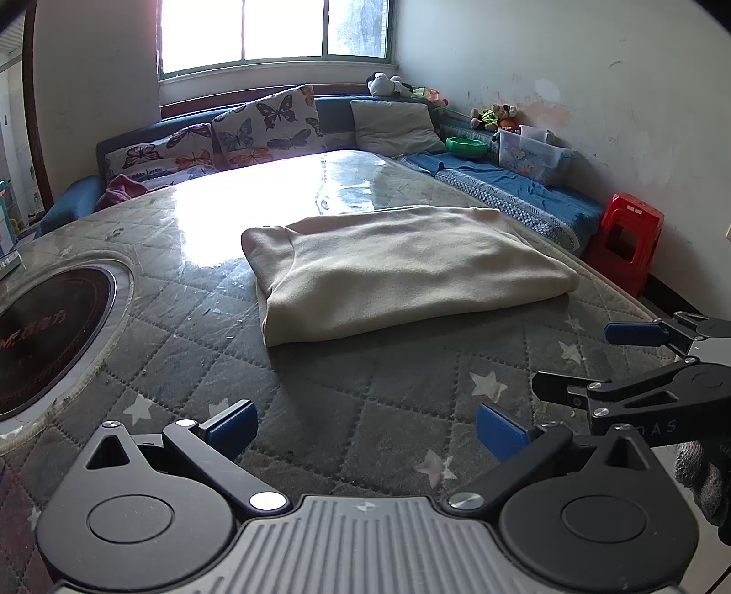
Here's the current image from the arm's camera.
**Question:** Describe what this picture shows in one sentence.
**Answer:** A beige folded cloth lies on a table with a grey, star-patterned quilted cover, with black gripper jaws in the foreground and a blue sofa beneath a window behind.

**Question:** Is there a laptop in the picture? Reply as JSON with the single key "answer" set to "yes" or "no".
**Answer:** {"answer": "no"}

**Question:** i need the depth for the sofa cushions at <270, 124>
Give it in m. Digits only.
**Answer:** 1.59

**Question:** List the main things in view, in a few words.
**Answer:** Beige cloth, covered table, grippers, sofa, cushions, stuffed toys, plastic bin, green bowl, red stool, window

